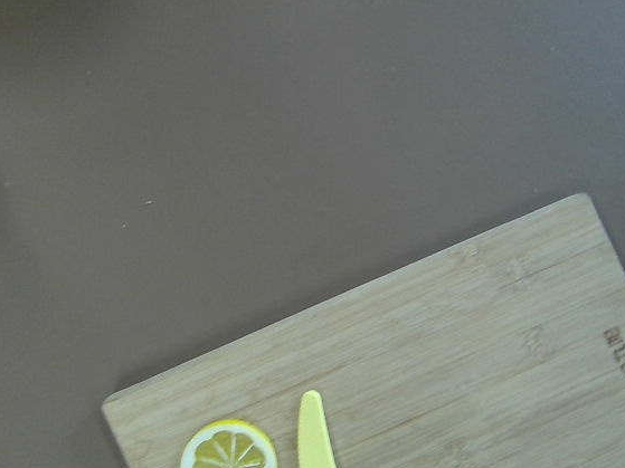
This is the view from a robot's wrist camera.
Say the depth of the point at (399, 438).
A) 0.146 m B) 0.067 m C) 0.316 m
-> C) 0.316 m
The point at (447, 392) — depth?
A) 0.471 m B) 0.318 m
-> B) 0.318 m
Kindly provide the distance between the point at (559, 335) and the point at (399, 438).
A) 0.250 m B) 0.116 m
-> B) 0.116 m
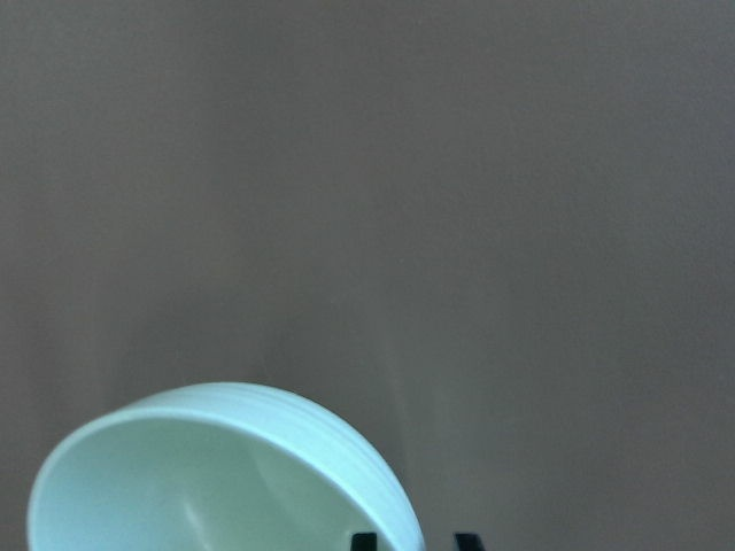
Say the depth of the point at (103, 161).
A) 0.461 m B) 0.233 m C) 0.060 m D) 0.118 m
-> B) 0.233 m
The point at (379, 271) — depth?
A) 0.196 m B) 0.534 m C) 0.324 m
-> A) 0.196 m
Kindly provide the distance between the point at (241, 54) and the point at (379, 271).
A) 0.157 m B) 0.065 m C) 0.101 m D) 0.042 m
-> C) 0.101 m
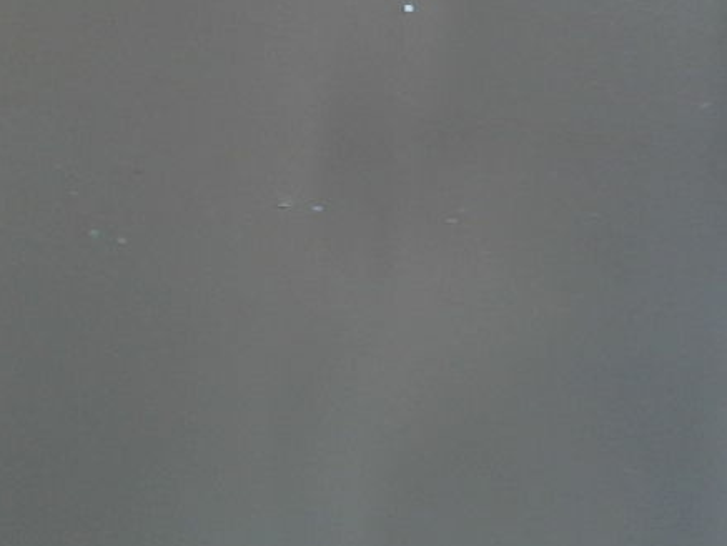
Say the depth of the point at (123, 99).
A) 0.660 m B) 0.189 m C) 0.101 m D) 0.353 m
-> D) 0.353 m
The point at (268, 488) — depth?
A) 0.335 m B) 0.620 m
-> A) 0.335 m
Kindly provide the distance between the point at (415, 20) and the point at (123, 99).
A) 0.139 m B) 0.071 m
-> A) 0.139 m
